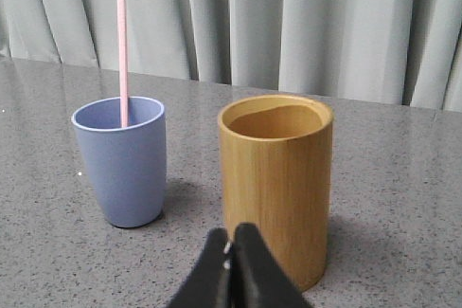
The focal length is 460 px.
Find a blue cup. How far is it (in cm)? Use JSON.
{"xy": [124, 158], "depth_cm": 38.3}
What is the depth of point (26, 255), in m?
0.40
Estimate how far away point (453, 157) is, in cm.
52.6
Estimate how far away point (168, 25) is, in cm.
79.1
